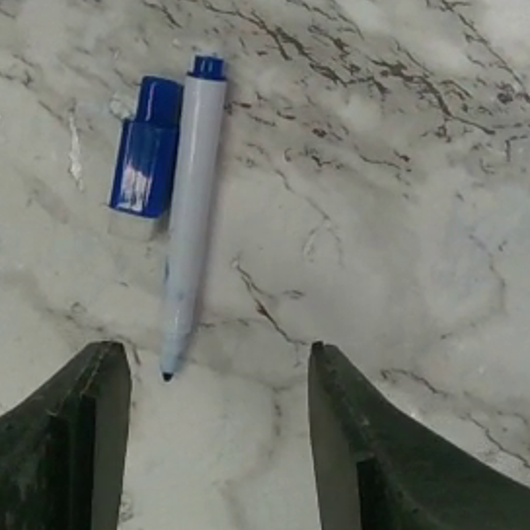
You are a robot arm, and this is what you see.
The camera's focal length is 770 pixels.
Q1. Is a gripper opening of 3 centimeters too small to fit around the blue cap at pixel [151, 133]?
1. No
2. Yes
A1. 1

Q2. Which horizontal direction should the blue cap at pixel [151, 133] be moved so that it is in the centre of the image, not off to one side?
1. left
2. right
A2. 2

